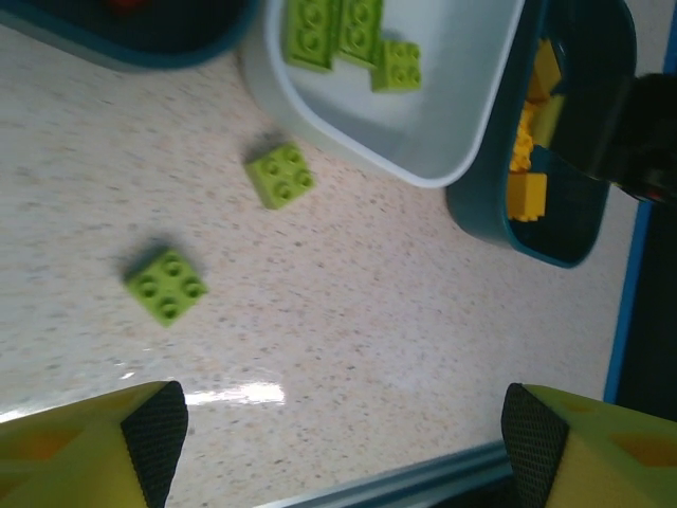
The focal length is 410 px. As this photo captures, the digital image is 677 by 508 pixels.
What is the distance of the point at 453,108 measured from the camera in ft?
0.967

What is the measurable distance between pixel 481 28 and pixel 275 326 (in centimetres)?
26.0

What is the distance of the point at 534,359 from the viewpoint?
478 millimetres

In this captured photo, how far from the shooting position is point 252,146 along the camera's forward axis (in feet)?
0.843

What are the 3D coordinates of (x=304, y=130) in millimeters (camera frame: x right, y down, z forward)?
(-20, -71, 238)

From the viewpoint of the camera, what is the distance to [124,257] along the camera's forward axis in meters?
0.224

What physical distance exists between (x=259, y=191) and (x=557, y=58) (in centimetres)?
36.0

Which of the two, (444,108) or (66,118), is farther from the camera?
(444,108)

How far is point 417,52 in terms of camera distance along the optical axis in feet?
0.962

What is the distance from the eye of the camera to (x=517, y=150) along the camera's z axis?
1.217 ft

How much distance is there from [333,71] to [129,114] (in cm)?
13.4

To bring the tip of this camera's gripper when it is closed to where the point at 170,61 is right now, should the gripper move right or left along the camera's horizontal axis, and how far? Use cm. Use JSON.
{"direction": "left", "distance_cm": 6.9}

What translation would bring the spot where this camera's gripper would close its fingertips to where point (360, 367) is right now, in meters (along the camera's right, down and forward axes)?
(0.016, 0.057, 0.235)

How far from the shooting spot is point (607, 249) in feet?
1.809

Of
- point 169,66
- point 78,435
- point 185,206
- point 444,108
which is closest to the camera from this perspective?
point 78,435

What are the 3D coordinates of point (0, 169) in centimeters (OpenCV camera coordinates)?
(-15.8, -3.9, 19.0)

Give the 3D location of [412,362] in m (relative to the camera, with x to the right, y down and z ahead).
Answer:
(0.065, 0.096, 0.362)

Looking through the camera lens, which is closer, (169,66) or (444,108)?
(169,66)

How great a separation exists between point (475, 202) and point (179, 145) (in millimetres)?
224

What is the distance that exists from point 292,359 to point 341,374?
47 millimetres

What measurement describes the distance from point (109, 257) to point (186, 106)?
9.4 cm

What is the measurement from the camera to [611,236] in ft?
1.822

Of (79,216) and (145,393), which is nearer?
(145,393)

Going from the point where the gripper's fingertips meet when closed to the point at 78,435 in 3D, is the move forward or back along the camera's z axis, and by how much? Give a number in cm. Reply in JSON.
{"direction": "back", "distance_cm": 2.6}

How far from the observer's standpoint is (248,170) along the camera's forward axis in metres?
0.252

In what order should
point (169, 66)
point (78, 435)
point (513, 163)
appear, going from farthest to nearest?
point (513, 163) → point (169, 66) → point (78, 435)

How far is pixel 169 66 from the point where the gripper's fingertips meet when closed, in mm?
149
